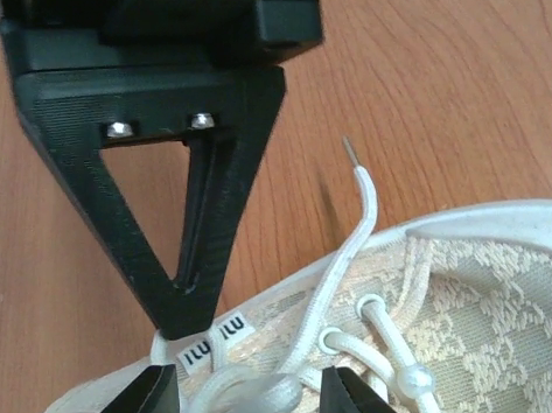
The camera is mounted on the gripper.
The distance between the lens and the spot at pixel [231, 47] is 10.6 centimeters.
The camera sees the spot at pixel [522, 267] at a depth of 12.6 centimeters.
The scene depth at the spot at pixel [13, 37] is 9.2 centimeters.
Along the optical axis, the spot at pixel [211, 334] is offset behind the spot at pixel [242, 43] by 3.7 centimeters.
The camera is separated from the spot at pixel [12, 162] by 31.9 centimeters.
